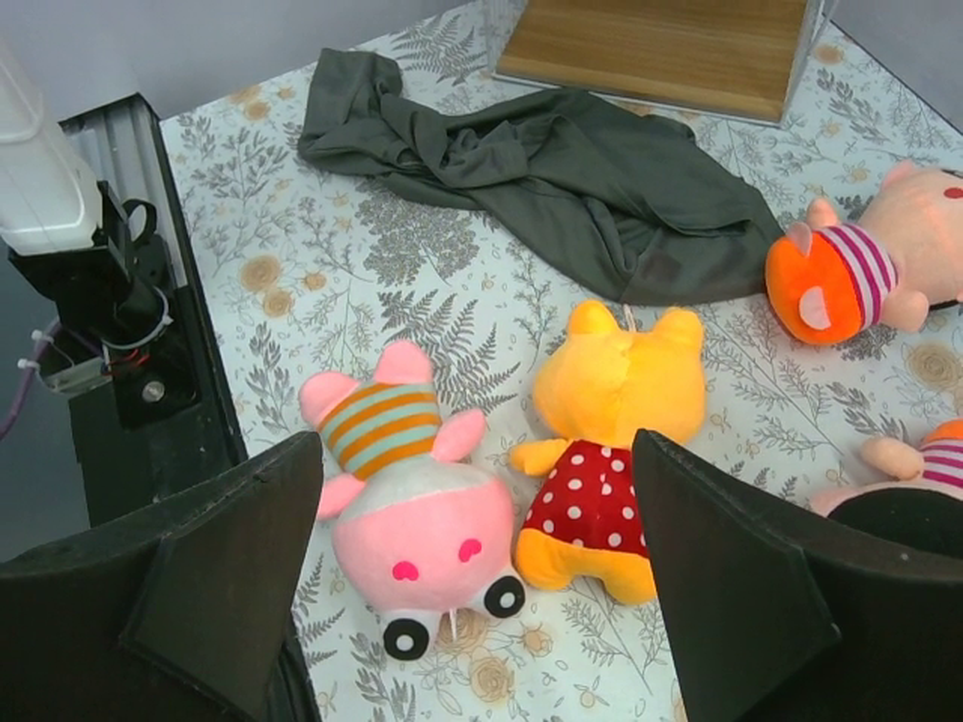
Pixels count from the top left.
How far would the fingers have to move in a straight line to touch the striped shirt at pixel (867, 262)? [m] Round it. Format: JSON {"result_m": 0.39}
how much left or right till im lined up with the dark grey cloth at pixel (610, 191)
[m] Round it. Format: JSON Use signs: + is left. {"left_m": -0.11}
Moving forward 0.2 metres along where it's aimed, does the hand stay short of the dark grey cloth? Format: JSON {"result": true}
